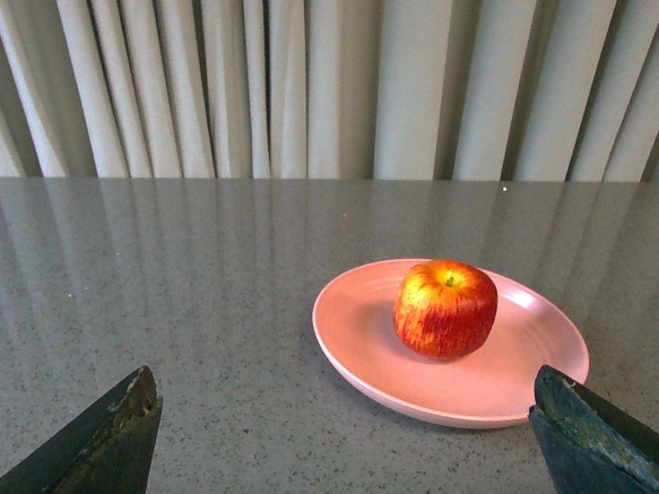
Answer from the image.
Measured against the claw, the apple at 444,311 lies right.
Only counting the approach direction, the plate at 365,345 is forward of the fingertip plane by 19.6 cm.
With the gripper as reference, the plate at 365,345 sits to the right.
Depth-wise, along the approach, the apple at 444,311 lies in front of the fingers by 16.6 cm.
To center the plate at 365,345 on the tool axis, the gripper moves 4.4 cm to the right and 14.8 cm down.
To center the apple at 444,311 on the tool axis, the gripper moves 8.8 cm to the right and 9.6 cm down.
